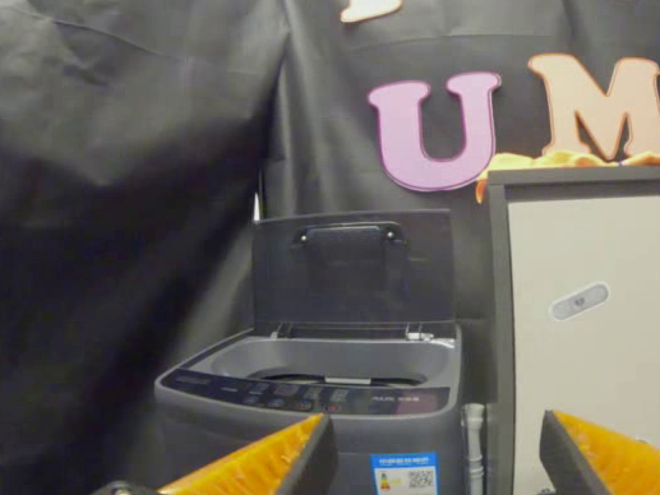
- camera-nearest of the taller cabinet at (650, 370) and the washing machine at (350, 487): The taller cabinet.
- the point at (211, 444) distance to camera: 38.4 cm.
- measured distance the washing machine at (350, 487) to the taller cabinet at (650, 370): 31.1 cm.
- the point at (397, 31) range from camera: 87.5 cm.
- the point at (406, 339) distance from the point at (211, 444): 35.6 cm.
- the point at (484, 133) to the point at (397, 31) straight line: 37.3 cm.
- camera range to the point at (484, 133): 80.5 cm.
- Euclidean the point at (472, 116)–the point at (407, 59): 22.7 cm.
